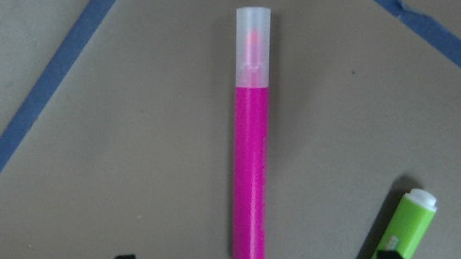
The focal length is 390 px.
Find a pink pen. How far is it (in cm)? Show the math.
Position in the image: (249, 180)
Edges: (233, 146), (266, 146)
Span in the image = 266 − 233 = 33 px
Actual span ≈ 1.6 cm
Distance = focal length × actual span ÷ span in the image = 390 × 1.6 ÷ 33 = 18.9 cm
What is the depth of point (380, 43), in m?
0.18
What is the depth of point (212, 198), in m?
0.20
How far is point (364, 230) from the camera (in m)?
0.20
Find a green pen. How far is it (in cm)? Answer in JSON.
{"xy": [408, 227], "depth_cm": 18.5}
